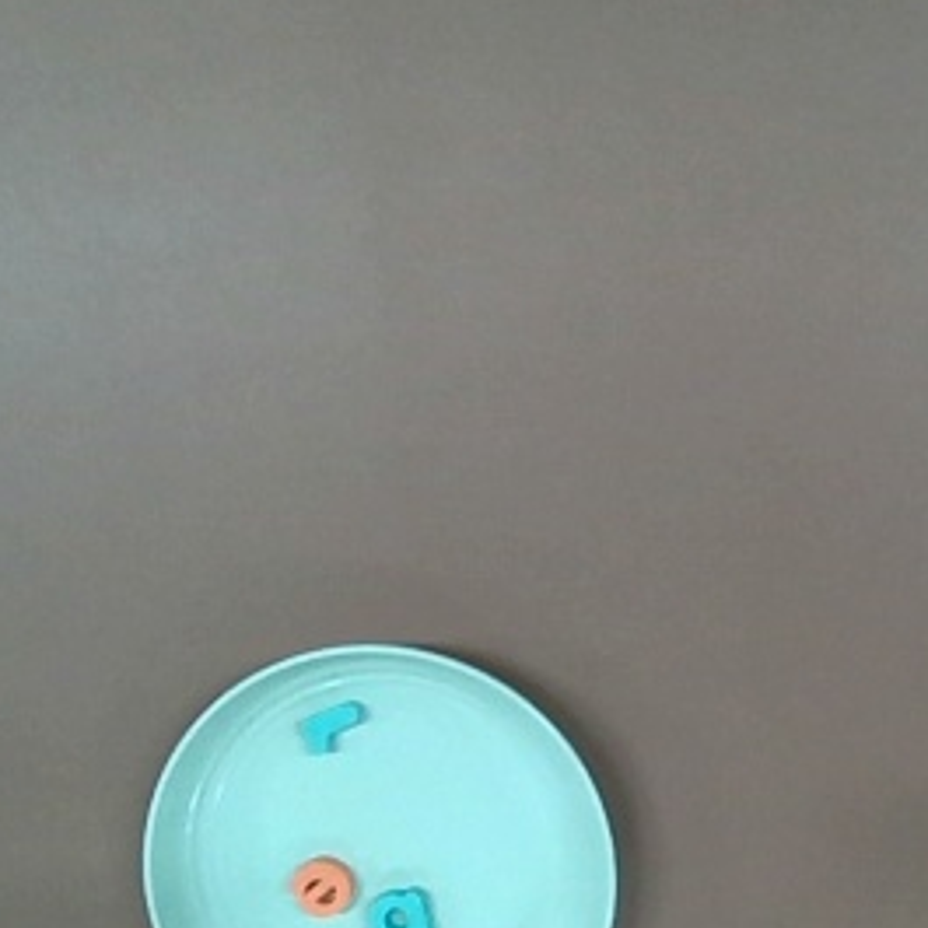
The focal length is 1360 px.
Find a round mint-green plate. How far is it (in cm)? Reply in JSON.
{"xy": [456, 796], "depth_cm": 57.8}
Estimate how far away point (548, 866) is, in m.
0.579
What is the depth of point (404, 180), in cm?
54.6
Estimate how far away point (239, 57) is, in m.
0.540
